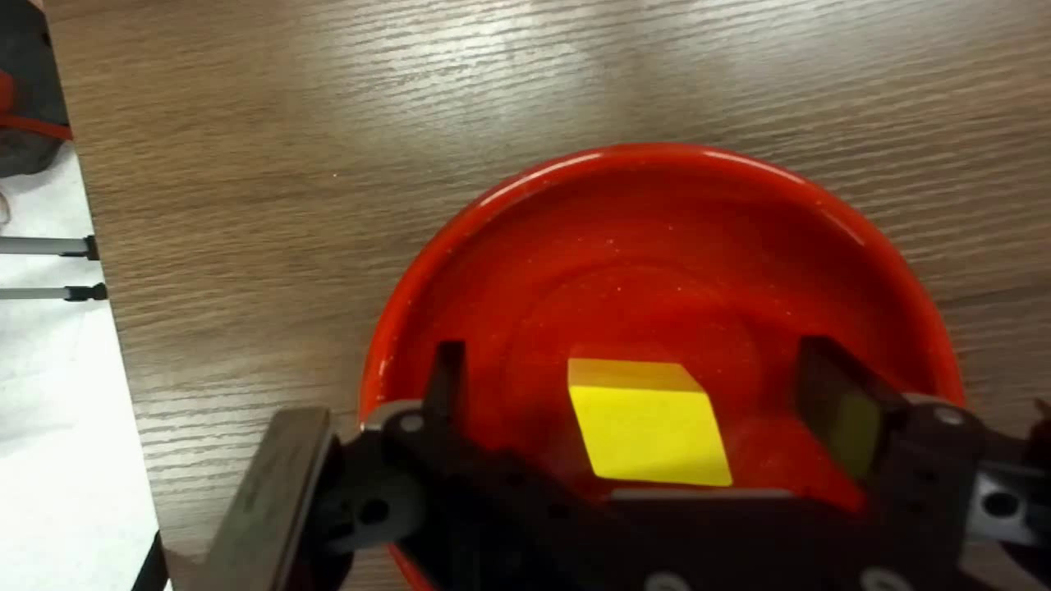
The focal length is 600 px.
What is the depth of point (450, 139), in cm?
21.4
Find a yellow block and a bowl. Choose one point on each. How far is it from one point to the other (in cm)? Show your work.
Yellow block: pixel (654, 432), depth: about 17.0 cm
Bowl: pixel (636, 217), depth: about 19.1 cm
Difference across the image: about 6.3 cm
Depth difference = 19.1 - 17.0 = 2.1 cm
Total distance = sqrt(difference across the image^2 + depth difference^2) = sqrt(6.3^2 + 2.1^2) = 6.6 cm
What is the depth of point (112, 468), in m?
1.047
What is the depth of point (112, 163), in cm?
22.9
